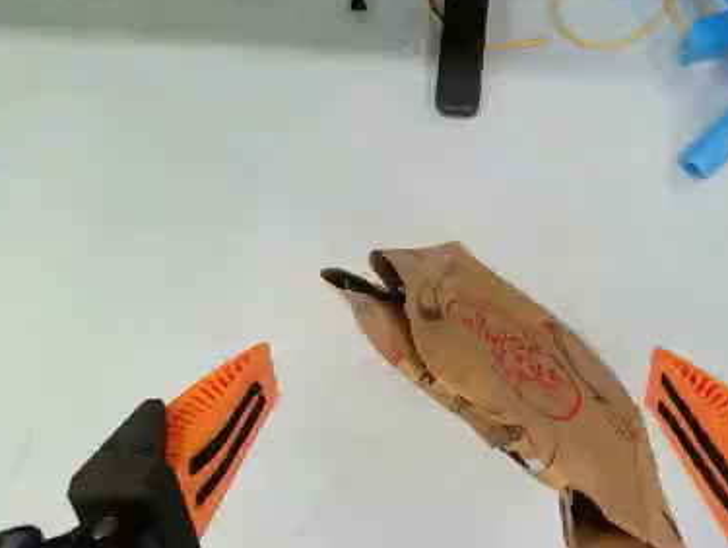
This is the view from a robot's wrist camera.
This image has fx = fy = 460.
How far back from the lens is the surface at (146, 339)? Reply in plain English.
From where the picture was taken, the surface at (146, 339) is about 755 millimetres away.

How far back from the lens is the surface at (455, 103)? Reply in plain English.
From where the picture was taken, the surface at (455, 103) is about 687 millimetres away.

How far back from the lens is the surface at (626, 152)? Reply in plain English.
From where the picture was taken, the surface at (626, 152) is about 661 millimetres away.

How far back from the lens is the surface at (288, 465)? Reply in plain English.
From where the picture was taken, the surface at (288, 465) is about 704 millimetres away.

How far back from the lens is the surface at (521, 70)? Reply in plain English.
From where the picture was taken, the surface at (521, 70) is about 703 millimetres away.

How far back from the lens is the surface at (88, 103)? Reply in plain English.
From where the picture was taken, the surface at (88, 103) is about 810 millimetres away.

